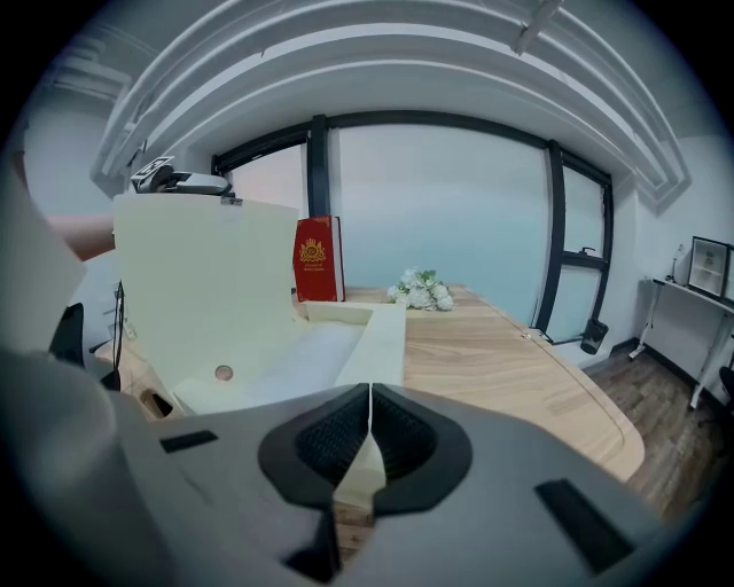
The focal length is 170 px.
Tell me how far it is between the spot at pixel (298, 239) and the spot at pixel (407, 194). (Unit: inches) Format: JSON
=> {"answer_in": 30.5}
what depth is the spot at pixel (315, 357) at
(Unit: inches) Format: JSON
=> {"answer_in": 10.6}
Which is the more distant of the spot at pixel (382, 404) and the spot at pixel (485, 290)? Format: JSON
=> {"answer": "spot at pixel (485, 290)"}
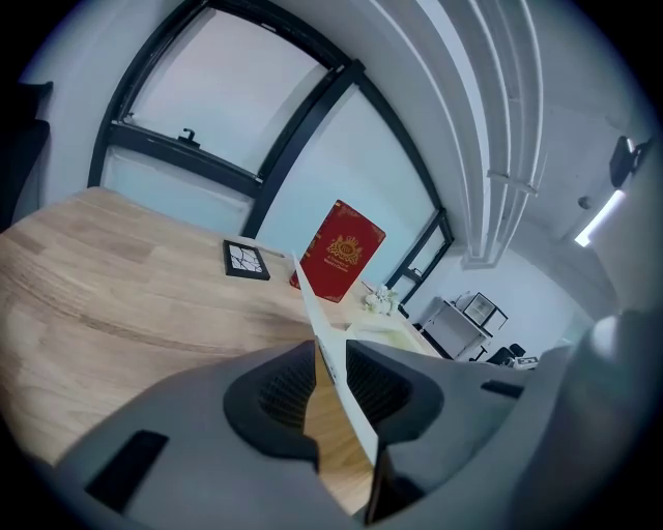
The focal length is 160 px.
Tell me how far it is between the spot at pixel (201, 169) and the spot at pixel (255, 339). (Unit: inches) Format: JSON
=> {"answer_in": 30.8}
what depth is the spot at pixel (346, 180) at
(Unit: inches) Format: JSON
=> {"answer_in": 37.0}
Which is the more distant of the spot at pixel (452, 222) and the spot at pixel (201, 169)? Format: JSON
=> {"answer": "spot at pixel (452, 222)"}
